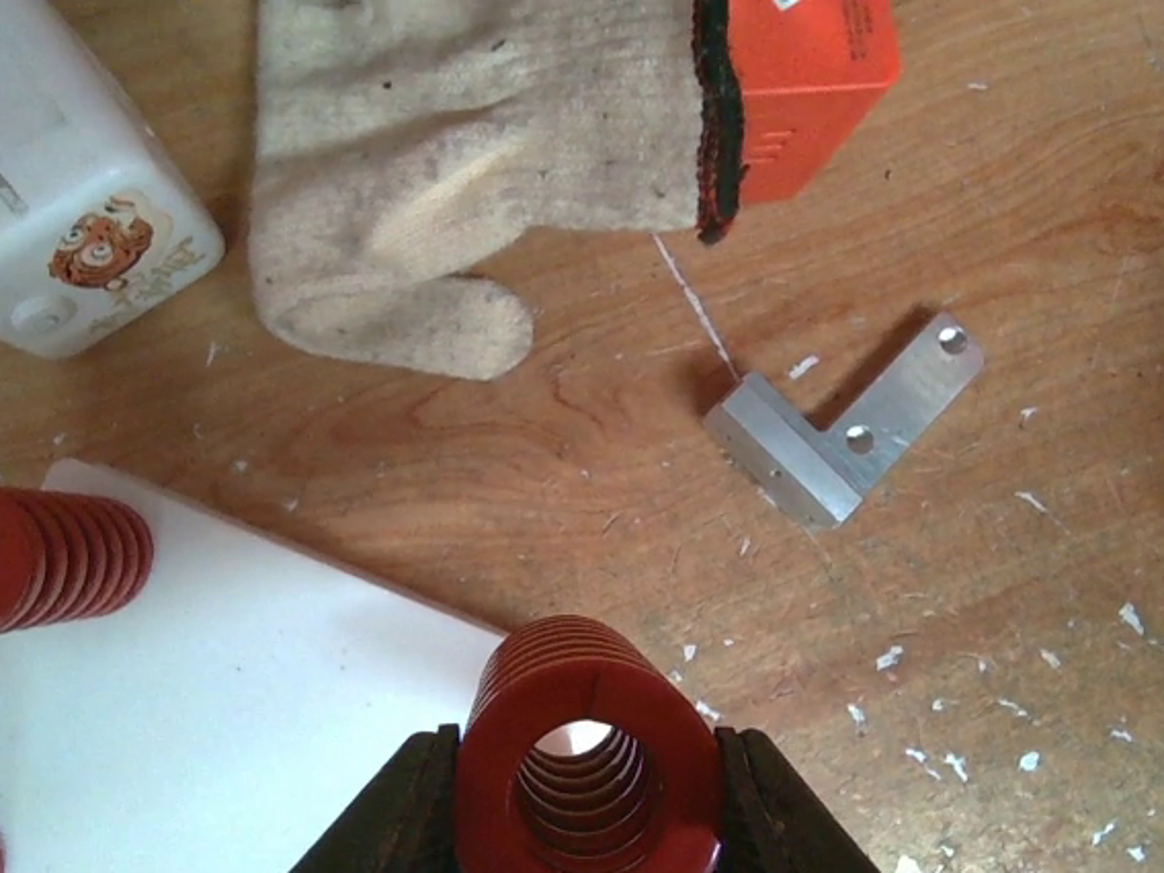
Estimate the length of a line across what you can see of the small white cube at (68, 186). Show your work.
True size ≈ 7.7 cm
Edge pixels: (68, 27), (68, 355)
Size in the image = 355 − 27 = 328 px
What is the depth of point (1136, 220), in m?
0.24
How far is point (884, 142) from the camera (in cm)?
23.7
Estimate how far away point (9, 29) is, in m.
0.16
